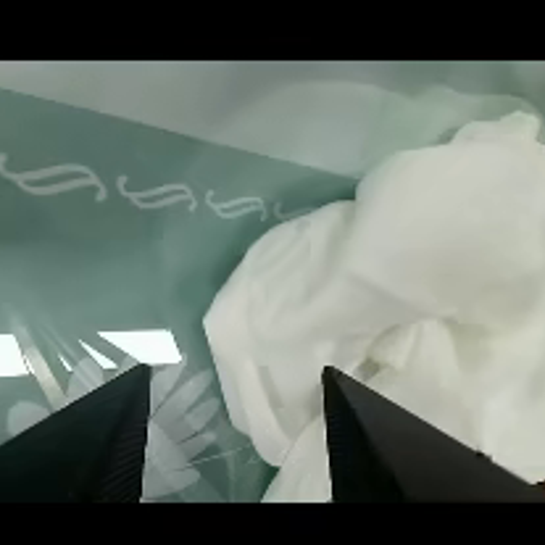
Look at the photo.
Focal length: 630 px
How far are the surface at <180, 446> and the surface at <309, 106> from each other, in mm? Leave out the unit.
145
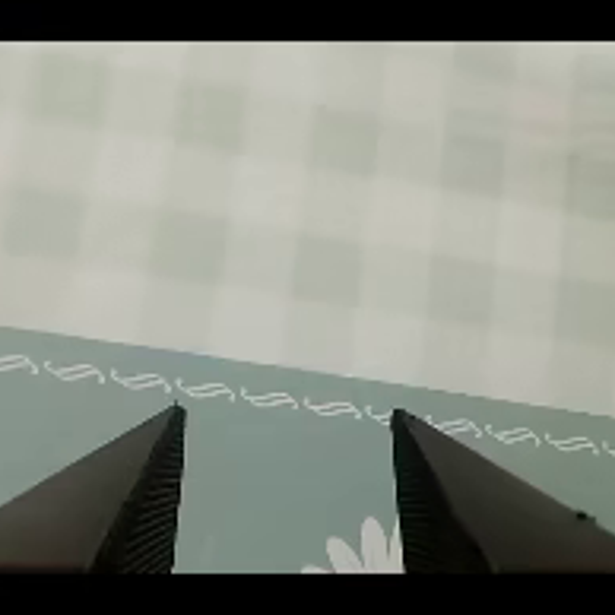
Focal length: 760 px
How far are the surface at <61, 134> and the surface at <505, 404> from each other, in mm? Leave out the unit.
288
